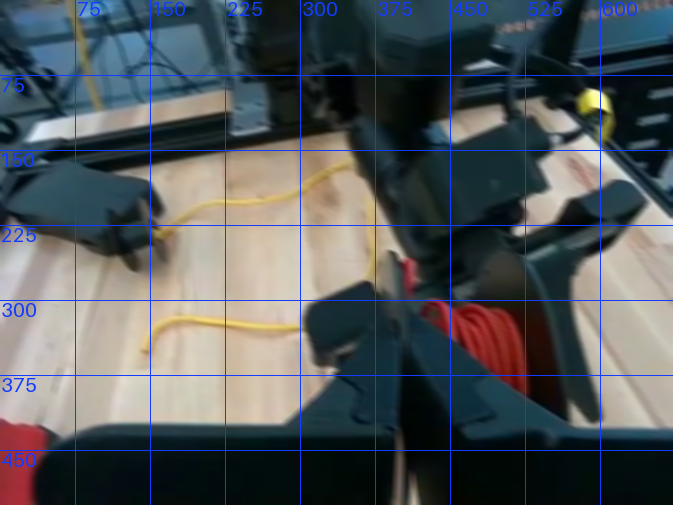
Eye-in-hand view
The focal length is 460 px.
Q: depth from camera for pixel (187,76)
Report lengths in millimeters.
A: Close to 2207 mm.
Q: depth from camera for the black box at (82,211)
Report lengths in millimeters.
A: Roughly 496 mm from the viewpoint.
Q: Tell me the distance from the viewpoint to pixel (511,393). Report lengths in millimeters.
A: Looks like 65 mm.
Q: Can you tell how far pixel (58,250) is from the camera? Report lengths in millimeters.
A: Close to 517 mm.
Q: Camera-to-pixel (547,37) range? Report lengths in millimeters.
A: Looks like 572 mm.
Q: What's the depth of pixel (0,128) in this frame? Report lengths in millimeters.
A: Close to 2244 mm.
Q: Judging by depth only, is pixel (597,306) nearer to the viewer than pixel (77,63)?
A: Yes.
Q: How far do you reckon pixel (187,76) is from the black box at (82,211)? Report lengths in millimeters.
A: Roughly 1938 mm in a straight line.
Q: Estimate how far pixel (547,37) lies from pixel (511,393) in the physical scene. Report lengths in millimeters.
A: ~638 mm
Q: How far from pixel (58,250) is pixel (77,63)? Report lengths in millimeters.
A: Just about 2713 mm.
